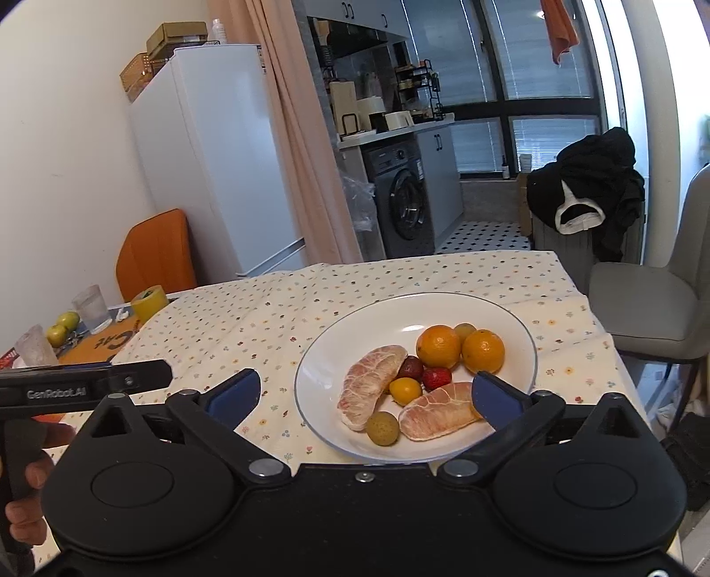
Measured side to side, is the small round yellow-brown fruit at column 383, row 427 larger than 0.5 inches?
Yes.

Given the white plate at column 393, row 321 and the small round yellow-brown fruit at column 383, row 427, return the one closer to the camera.
The small round yellow-brown fruit.

What's the camera depth reading for the red fruit at column 435, row 377? Round it.
10 inches.

